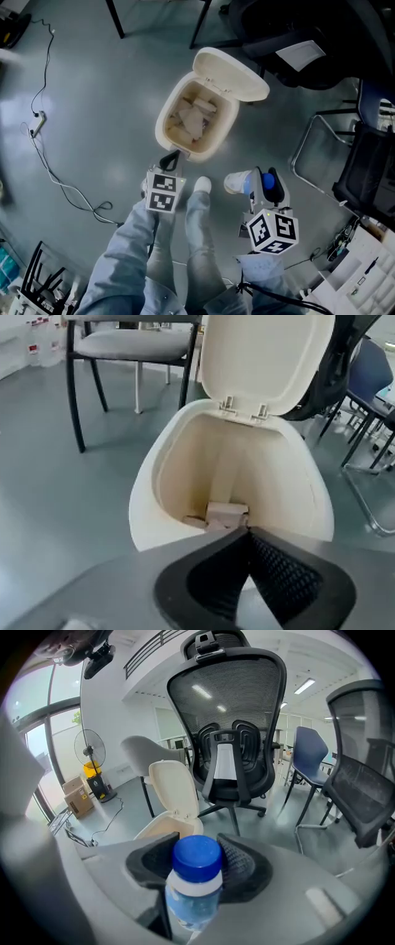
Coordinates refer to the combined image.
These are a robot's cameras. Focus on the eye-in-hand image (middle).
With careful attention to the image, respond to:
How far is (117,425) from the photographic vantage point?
877 mm

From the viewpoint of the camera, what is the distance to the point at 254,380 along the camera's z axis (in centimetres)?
24.7

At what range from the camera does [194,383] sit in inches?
55.14

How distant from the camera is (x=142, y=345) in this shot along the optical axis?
0.46 metres

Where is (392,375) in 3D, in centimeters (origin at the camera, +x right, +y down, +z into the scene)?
(141.9, -71.2, 55.9)

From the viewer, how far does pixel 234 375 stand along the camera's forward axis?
0.25m

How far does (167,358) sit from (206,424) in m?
0.38

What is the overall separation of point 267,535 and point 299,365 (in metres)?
0.27

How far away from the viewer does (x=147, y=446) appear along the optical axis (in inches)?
31.39

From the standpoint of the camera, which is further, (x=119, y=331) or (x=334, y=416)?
(x=334, y=416)

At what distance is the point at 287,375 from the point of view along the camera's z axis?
0.728ft

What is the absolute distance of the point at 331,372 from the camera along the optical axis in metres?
0.35

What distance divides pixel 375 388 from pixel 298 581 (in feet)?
4.94

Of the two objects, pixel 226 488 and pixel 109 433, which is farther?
pixel 109 433

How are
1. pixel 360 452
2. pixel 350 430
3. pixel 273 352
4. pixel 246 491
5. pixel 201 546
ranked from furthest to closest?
pixel 350 430, pixel 360 452, pixel 246 491, pixel 273 352, pixel 201 546

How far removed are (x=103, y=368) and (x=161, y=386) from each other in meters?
0.73

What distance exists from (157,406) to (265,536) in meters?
1.10

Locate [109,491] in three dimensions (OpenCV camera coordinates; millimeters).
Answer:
(-326, 76, 629)

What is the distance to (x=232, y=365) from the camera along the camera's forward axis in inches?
9.40

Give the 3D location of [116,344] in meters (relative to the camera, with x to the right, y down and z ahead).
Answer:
(-0.292, -0.396, 0.452)

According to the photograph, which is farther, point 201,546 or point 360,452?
point 360,452

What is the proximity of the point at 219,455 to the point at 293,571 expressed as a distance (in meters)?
0.32

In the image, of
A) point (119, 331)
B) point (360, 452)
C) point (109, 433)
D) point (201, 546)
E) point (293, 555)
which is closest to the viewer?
point (293, 555)
